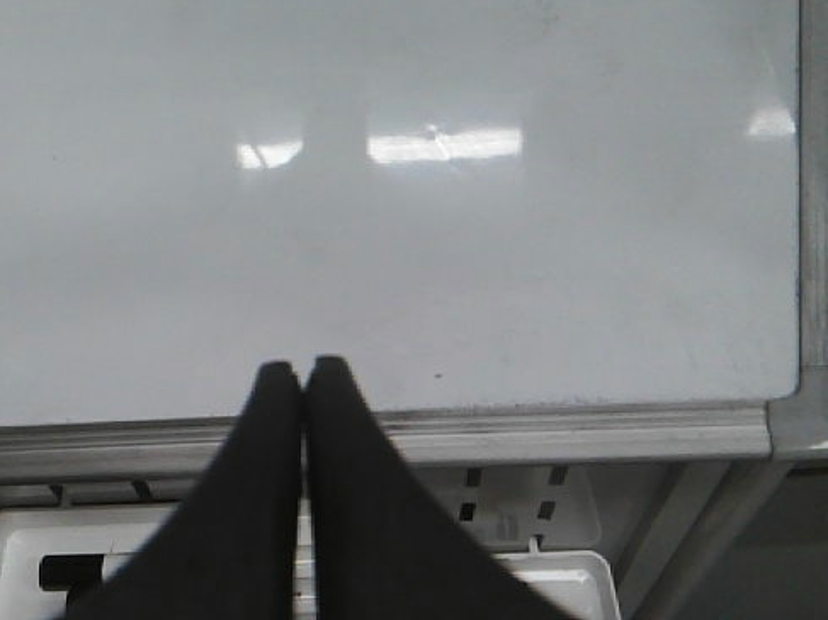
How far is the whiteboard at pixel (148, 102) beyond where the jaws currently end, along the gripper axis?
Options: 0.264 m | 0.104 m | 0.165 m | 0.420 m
0.165 m
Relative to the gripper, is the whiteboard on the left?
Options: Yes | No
Yes
